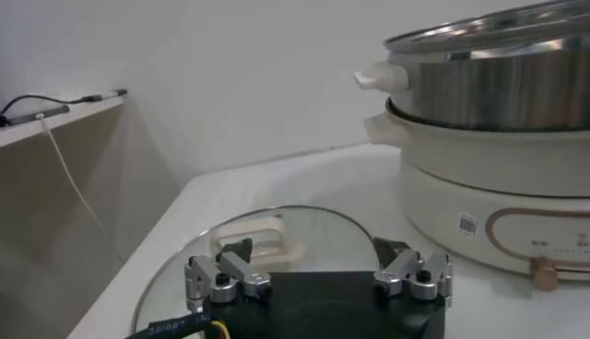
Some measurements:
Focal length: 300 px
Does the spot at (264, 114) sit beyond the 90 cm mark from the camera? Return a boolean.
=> False
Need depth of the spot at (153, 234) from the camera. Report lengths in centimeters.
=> 50.6 cm.
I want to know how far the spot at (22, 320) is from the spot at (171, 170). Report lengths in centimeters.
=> 73.3 cm.
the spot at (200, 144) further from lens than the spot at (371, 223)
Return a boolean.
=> True
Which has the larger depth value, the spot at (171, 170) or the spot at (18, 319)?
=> The spot at (18, 319).
